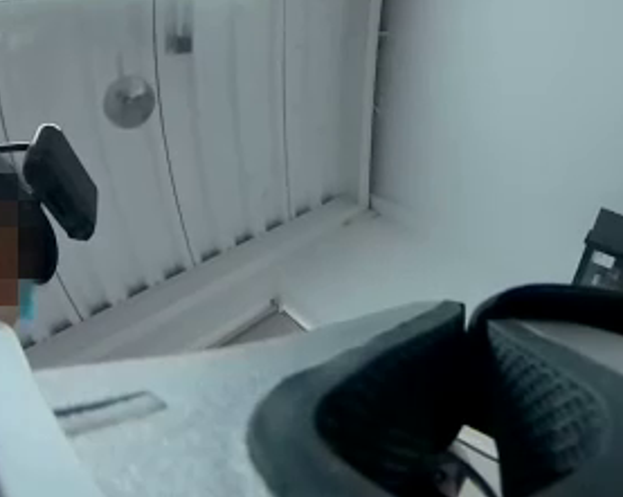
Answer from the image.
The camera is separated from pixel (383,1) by 111 centimeters.
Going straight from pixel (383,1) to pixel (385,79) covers 33 centimeters.
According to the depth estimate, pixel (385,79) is 131 centimeters from the camera.
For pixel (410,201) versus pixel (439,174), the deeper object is pixel (410,201).
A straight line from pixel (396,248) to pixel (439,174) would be 44 centimeters long.
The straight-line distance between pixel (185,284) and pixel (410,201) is 104 centimeters.
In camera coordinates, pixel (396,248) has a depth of 162 centimeters.
